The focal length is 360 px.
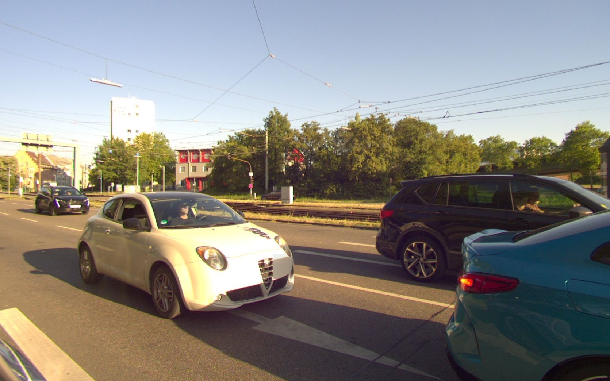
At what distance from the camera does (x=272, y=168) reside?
6309 cm

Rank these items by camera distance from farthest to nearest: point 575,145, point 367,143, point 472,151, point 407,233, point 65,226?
1. point 575,145
2. point 472,151
3. point 367,143
4. point 65,226
5. point 407,233

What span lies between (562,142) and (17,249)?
90226 mm

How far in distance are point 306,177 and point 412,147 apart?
2037cm

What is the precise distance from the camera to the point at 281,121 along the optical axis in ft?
201

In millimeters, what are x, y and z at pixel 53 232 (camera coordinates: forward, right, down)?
(13194, -8979, 1452)

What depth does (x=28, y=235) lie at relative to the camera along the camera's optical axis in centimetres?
1218

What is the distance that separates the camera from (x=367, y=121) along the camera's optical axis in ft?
160

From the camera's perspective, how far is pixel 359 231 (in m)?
12.8

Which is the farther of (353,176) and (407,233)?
(353,176)

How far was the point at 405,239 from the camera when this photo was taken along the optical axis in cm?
600

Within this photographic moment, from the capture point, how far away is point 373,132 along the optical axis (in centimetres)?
4591

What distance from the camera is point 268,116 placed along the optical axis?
6300 centimetres

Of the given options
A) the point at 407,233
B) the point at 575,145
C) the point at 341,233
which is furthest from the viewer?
the point at 575,145

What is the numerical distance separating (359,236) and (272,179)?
51888mm

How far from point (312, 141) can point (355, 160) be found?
11552 mm

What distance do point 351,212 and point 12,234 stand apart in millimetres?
18107

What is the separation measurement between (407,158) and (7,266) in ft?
142

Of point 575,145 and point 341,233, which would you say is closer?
point 341,233

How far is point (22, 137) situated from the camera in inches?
1391

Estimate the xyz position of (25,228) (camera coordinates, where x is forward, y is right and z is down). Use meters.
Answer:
(14.80, -11.19, 1.47)

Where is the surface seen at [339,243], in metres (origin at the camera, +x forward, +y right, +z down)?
(9.72, 0.94, 1.38)

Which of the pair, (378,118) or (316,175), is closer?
(378,118)
